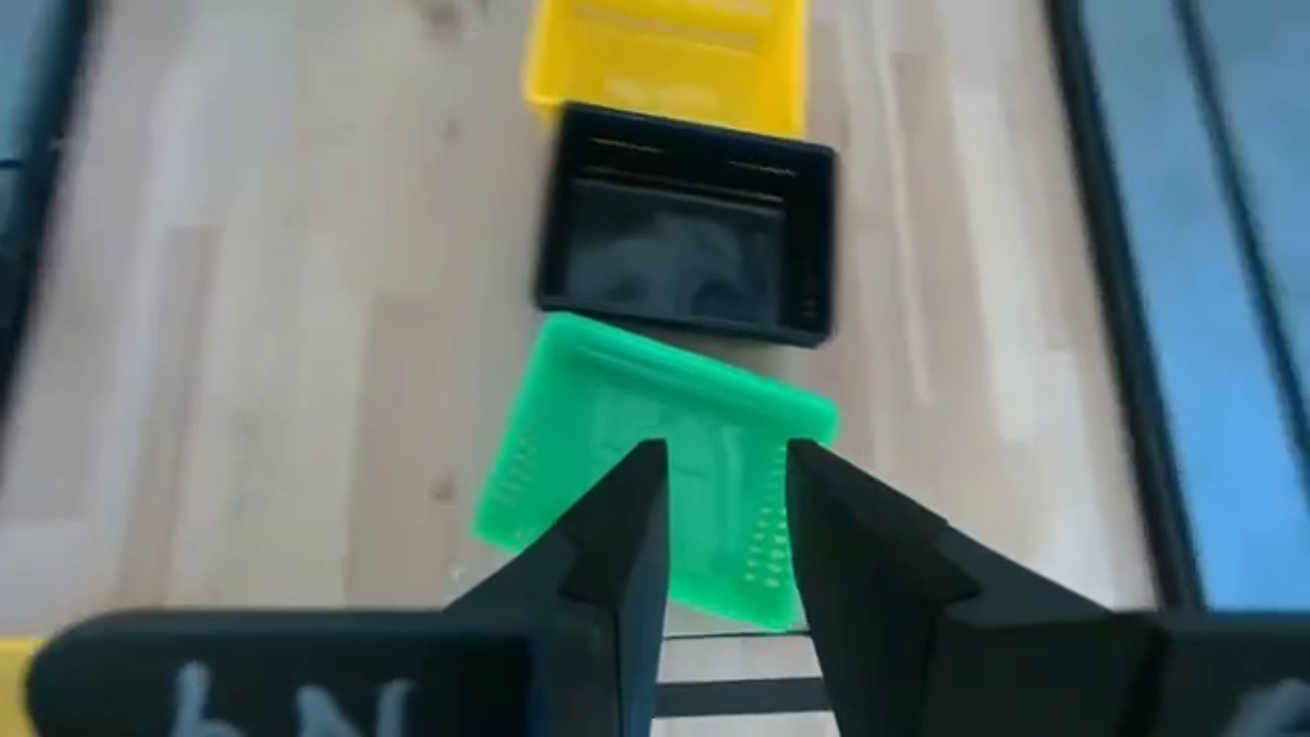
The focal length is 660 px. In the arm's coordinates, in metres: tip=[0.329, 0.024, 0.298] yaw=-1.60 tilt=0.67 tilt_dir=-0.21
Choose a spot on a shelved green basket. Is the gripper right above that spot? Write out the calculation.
Shelved green basket: at (717, 467)
Going straight down, the gripper lands at: (600, 538)
Gap right in the image ≈ 0.060 m
Gap up in the image ≈ 0.037 m
Image right, in the arm's axes = (cos(yaw), sin(yaw)) = (cos(-1.60), sin(-1.60)) = (-0.029, -1.000)
Image up, in the arm's axes = (-sin(yaw), cos(yaw)) = (1.000, -0.029)
Move = gap right · image right + gap up · image up = 0.060 · (-0.029, -1.000) + 0.037 · (1.000, -0.029) = (0.035, -0.061) m
Target = tip + move = (0.329, 0.024) + (0.035, -0.061) = (0.364, -0.037) m
Distance to move = √(0.035² + (-0.061)²) = 0.070 m
Lined up (within 0.02 m)? 0.070 ≥ 0.02, so no
